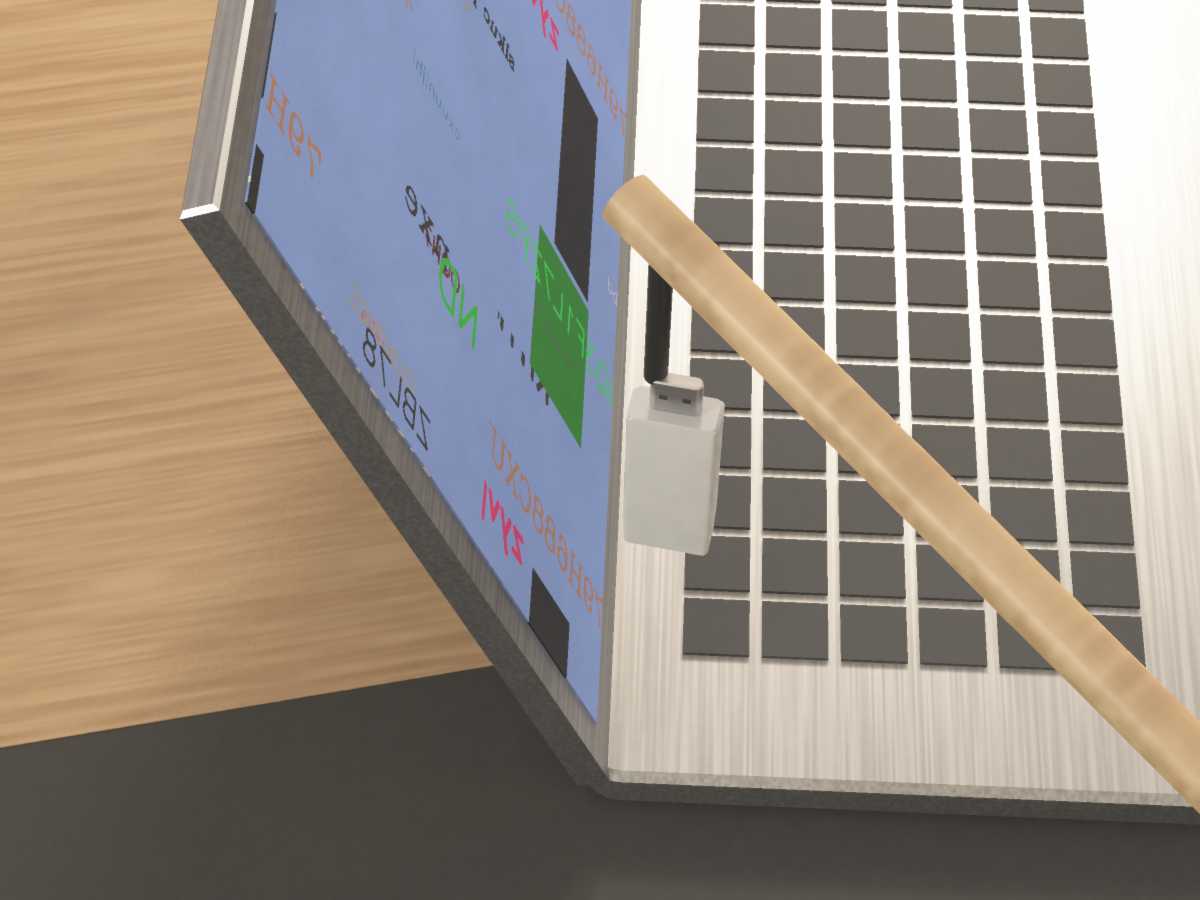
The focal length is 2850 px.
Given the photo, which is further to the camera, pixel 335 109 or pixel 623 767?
pixel 623 767

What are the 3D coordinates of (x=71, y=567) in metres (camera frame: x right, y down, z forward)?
(-0.132, 0.029, 0.712)

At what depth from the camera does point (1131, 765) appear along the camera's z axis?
2.189 ft

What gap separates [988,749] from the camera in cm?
66.9

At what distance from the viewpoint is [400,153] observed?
60.8 centimetres

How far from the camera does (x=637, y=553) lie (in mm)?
703

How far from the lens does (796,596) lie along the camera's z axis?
695 millimetres

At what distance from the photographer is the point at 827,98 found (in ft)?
2.626

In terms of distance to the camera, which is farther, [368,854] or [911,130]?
[911,130]

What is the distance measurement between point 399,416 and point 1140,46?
325mm

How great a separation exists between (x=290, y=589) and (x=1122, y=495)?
0.686 feet

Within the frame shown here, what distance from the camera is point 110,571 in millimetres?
711

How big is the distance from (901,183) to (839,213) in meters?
0.022

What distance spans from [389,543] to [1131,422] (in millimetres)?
192

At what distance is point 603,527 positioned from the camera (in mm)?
694

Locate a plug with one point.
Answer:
[672, 465]

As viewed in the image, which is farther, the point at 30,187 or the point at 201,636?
the point at 30,187

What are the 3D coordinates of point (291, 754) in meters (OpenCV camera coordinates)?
(-0.074, 0.073, 0.680)
